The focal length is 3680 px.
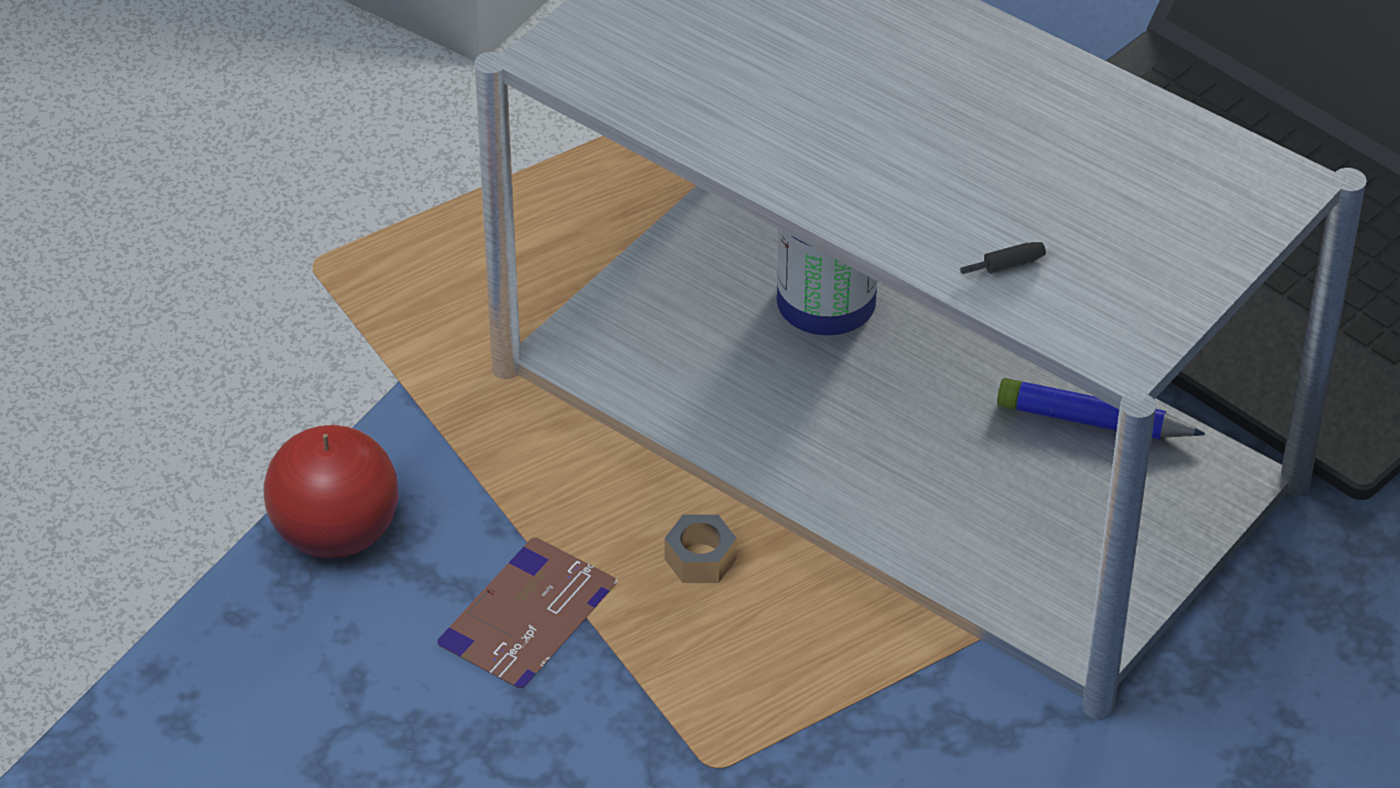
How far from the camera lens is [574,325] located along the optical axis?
1996 millimetres

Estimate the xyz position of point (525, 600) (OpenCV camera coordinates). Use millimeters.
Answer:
(-89, 105, 1874)

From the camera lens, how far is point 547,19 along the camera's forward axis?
6.065 feet

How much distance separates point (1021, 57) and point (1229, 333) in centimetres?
24.5

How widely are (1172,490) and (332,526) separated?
43.6 cm

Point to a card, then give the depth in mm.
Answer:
(527,612), 1868 mm

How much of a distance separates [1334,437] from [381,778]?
0.536 meters

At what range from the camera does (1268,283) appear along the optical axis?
2.016 m

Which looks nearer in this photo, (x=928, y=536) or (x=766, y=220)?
(x=766, y=220)

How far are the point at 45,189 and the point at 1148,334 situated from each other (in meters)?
1.649

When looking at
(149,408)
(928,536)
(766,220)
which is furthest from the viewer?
(149,408)

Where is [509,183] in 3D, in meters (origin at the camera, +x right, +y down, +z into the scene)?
(-0.097, -0.108, 1.881)

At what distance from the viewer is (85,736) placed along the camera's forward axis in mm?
1815

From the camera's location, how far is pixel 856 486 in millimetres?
1916

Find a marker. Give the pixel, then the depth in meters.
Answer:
(1080, 408), 1.936 meters

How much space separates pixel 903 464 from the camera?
1.927 m

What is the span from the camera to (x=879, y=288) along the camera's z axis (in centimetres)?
201.6

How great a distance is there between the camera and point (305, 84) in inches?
127.71

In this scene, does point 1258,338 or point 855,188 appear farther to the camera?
point 1258,338
